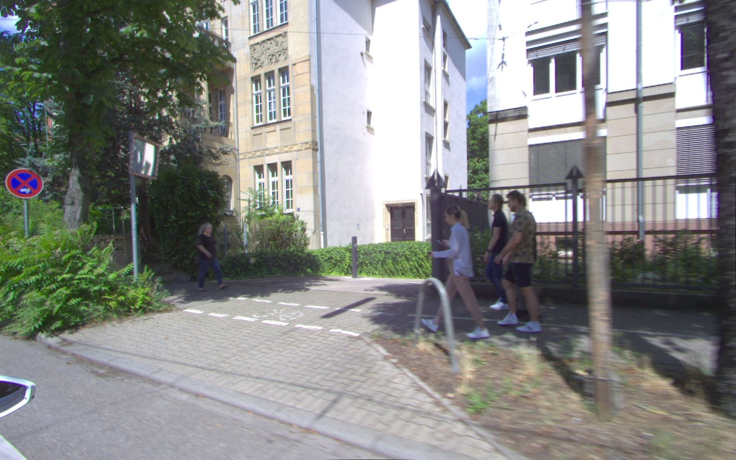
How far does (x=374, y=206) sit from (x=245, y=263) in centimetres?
1063

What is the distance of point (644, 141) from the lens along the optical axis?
1068 cm

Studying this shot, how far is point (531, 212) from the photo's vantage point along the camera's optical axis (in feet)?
17.1

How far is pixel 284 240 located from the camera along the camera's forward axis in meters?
16.1

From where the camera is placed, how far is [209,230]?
936 centimetres

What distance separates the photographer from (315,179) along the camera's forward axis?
16.3 m

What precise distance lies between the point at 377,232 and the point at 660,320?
16.6 m

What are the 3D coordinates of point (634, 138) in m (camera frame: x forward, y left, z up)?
(10.73, -7.58, 2.70)

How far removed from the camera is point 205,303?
7821mm

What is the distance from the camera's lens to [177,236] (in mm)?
10547

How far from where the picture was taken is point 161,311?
7175 mm

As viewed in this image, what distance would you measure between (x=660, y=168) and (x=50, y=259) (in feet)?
47.5

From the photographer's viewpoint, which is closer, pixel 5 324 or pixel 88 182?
pixel 5 324

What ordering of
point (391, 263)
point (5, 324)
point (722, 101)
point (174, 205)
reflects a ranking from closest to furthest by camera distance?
point (722, 101) → point (5, 324) → point (174, 205) → point (391, 263)

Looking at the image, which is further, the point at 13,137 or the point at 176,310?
the point at 13,137

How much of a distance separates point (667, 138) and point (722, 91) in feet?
33.3

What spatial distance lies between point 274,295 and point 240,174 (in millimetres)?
11517

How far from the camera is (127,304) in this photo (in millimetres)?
6937

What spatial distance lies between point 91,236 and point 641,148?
1361cm

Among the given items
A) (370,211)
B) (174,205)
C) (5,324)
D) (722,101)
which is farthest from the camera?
(370,211)

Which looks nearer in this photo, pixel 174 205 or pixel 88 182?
pixel 88 182

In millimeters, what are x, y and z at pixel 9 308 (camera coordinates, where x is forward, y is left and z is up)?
(6500, 6204, -1190)

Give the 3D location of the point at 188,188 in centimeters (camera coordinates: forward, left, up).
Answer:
(1033, 494, 127)
